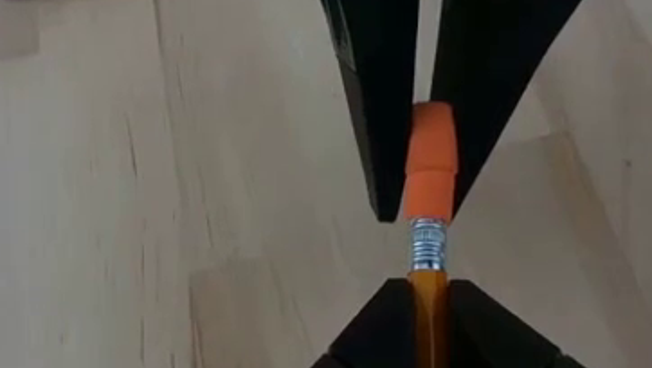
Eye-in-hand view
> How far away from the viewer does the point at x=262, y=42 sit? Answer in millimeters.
231 millimeters from the camera.
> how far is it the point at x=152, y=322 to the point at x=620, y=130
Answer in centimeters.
The distance is about 17.1 centimeters.
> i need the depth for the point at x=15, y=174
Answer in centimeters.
About 21.4 centimeters from the camera.
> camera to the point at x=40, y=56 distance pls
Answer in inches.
Maybe 9.3 inches.
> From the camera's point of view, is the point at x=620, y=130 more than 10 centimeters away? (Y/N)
Y
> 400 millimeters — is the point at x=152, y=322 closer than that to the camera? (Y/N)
Y
